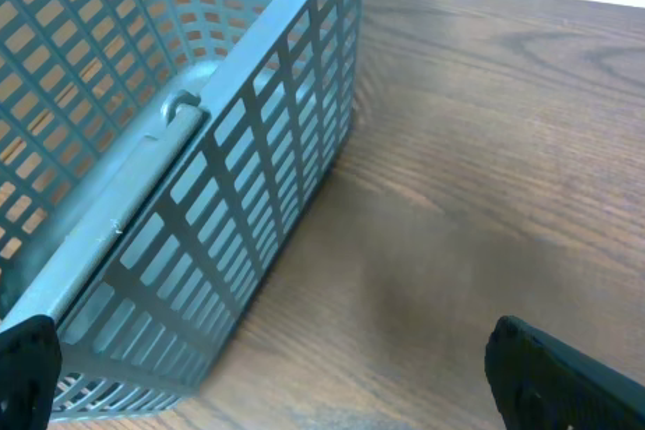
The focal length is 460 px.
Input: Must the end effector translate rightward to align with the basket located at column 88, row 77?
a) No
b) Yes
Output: a
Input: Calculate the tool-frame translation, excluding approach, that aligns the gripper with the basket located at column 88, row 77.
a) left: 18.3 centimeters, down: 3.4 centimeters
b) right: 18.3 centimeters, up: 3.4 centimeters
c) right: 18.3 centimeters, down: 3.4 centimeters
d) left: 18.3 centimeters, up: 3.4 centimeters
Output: a
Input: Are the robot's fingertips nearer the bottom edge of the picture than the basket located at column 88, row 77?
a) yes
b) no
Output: a
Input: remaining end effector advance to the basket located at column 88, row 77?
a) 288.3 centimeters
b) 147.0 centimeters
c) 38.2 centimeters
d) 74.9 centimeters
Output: c
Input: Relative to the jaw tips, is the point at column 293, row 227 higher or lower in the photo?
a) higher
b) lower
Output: a
